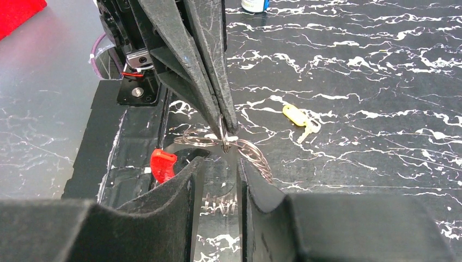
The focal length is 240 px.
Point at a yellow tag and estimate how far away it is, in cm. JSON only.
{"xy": [291, 111], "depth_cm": 39.5}
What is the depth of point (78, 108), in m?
0.400
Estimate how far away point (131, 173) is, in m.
0.346
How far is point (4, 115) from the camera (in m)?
0.393
